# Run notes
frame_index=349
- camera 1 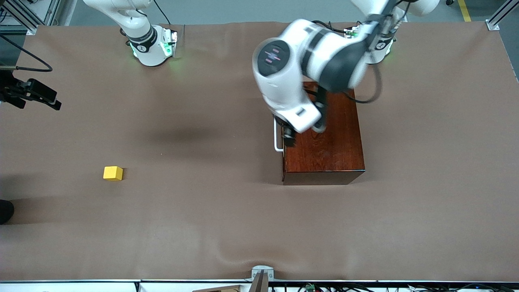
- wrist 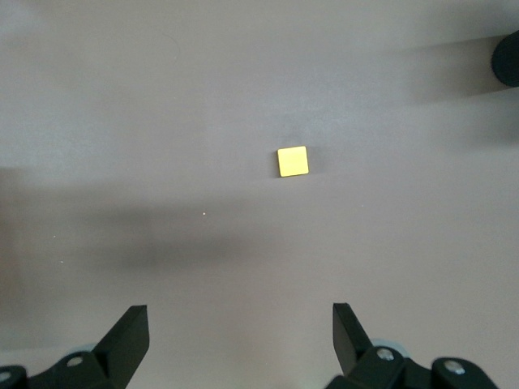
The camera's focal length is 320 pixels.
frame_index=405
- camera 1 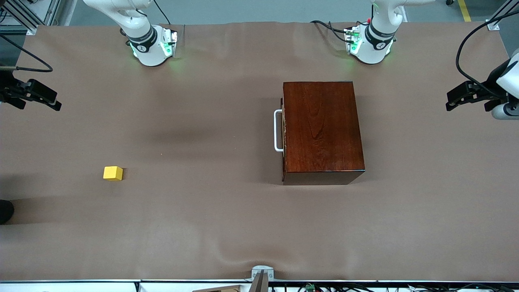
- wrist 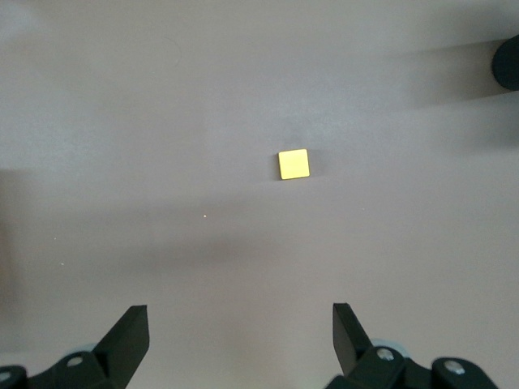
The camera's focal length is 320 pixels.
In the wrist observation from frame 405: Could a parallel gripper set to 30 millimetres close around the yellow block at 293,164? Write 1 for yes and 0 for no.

0

